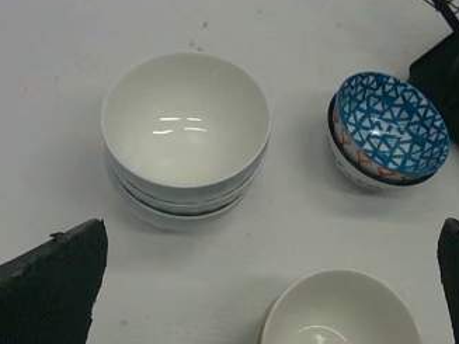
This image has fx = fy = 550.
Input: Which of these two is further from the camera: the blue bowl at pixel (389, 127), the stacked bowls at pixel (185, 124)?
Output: The blue bowl
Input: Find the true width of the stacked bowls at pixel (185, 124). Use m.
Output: 0.113 metres
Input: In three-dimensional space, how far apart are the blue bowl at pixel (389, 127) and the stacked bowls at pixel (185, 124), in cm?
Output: 22.2 centimetres
